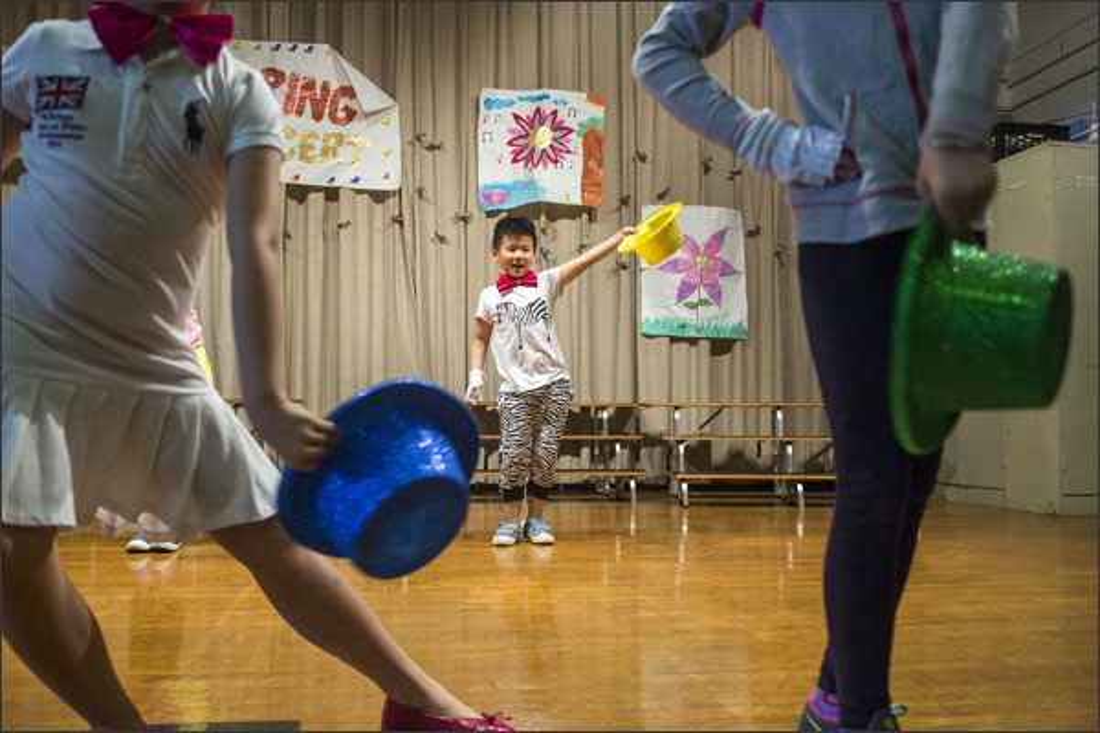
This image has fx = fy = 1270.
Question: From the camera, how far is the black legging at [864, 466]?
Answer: Estimated at 163.5 centimeters.

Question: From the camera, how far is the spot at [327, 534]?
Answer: Estimated at 163.4 centimeters.

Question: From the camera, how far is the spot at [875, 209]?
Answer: Estimated at 160.0 centimeters.

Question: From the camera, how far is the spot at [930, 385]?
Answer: Estimated at 155.5 centimeters.

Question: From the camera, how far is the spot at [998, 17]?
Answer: Estimated at 157.6 centimeters.

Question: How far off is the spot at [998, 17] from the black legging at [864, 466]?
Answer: About 58.5 centimeters.

